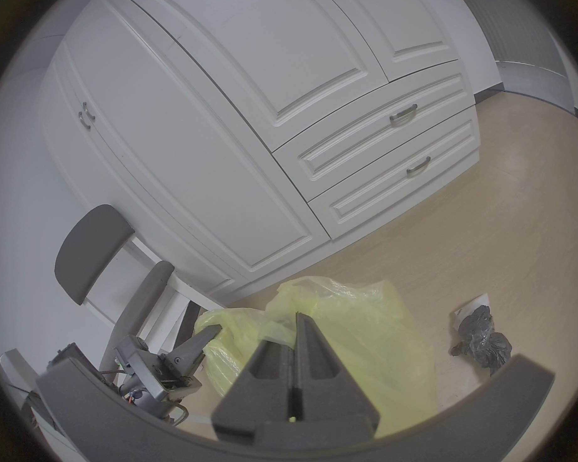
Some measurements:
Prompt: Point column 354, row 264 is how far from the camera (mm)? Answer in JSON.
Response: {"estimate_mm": 551}

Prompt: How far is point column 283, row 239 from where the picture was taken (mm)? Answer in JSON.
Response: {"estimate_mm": 580}

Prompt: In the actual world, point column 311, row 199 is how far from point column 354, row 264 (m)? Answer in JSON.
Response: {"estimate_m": 0.280}

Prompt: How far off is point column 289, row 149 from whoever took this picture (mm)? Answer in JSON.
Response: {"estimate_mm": 411}

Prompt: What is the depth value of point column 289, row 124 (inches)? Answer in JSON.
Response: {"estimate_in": 14.7}

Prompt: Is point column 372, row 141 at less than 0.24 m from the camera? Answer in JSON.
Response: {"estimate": false}

